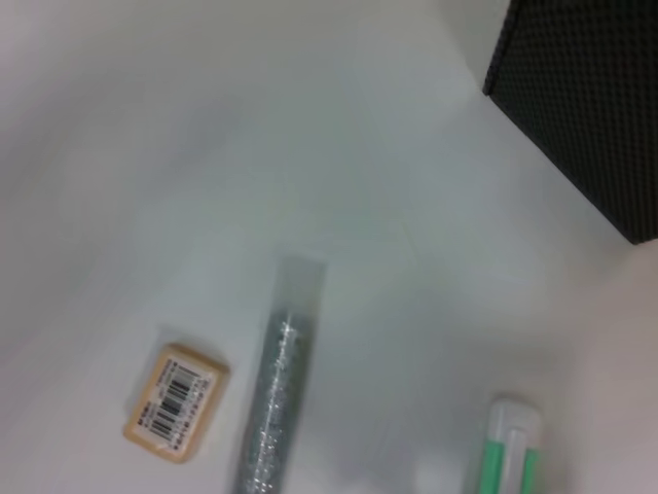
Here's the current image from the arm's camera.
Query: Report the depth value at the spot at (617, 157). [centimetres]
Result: Approximately 16.8 centimetres
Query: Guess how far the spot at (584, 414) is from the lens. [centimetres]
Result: Approximately 19.6 centimetres
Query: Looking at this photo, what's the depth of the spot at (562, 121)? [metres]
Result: Approximately 0.178 metres
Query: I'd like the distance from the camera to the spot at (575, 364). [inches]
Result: Approximately 7.8 inches
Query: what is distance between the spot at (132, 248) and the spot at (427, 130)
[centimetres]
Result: Approximately 11.1 centimetres
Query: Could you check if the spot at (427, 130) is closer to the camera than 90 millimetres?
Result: No
